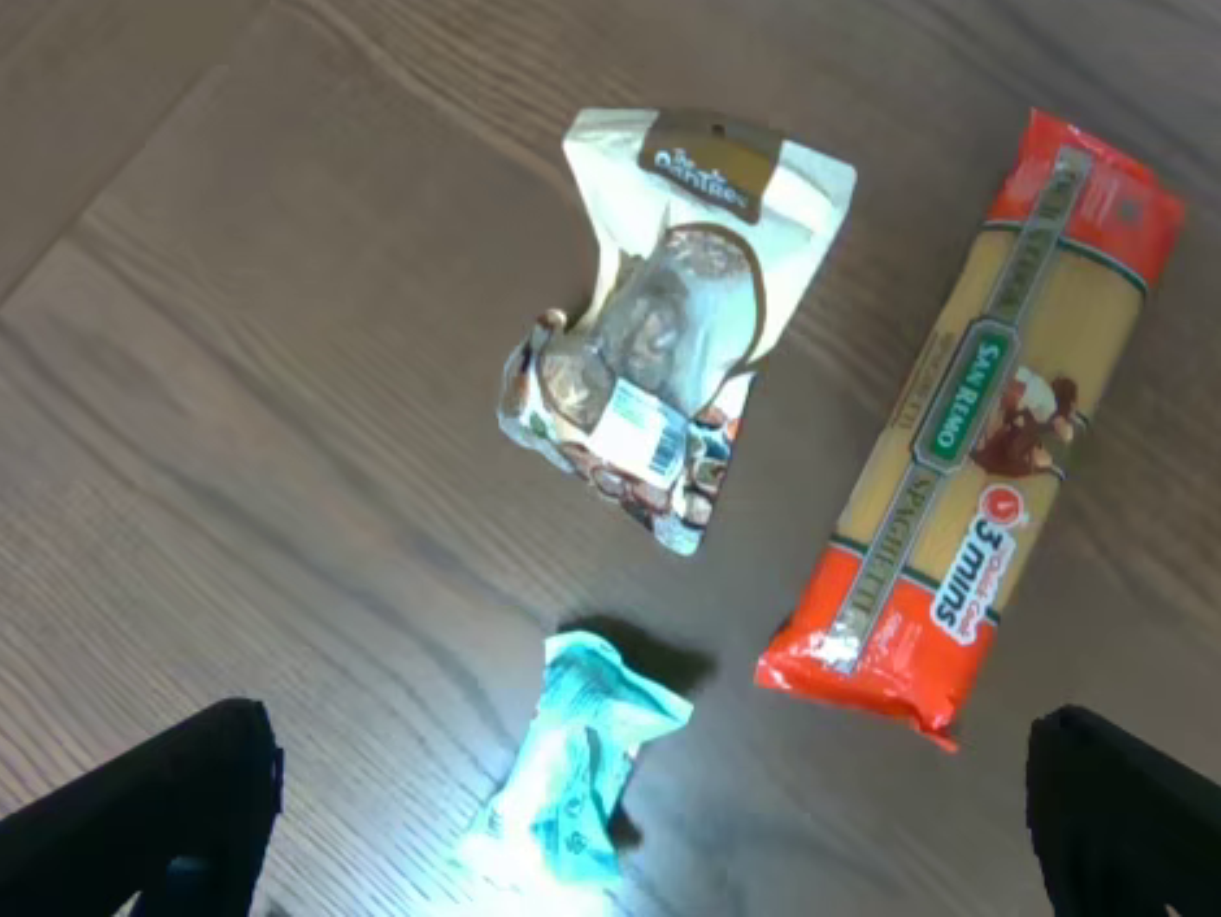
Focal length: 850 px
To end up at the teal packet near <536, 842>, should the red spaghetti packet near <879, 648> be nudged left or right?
Left
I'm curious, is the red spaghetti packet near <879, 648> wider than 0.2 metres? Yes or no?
No
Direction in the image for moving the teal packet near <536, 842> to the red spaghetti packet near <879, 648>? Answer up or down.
Up
